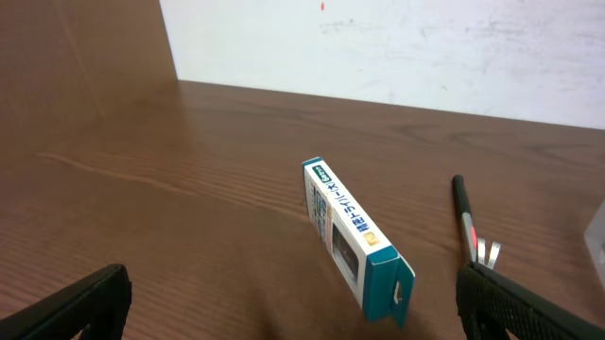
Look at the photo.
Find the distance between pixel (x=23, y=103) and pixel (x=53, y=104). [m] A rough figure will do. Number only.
0.04
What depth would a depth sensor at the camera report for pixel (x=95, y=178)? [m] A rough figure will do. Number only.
0.41
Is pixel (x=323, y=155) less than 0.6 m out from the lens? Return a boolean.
True
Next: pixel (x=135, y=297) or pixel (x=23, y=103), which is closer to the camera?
pixel (x=135, y=297)
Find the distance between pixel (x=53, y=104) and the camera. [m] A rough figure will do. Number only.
0.47
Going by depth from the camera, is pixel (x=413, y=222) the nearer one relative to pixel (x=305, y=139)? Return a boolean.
True
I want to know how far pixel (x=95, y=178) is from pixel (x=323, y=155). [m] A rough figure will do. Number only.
0.32
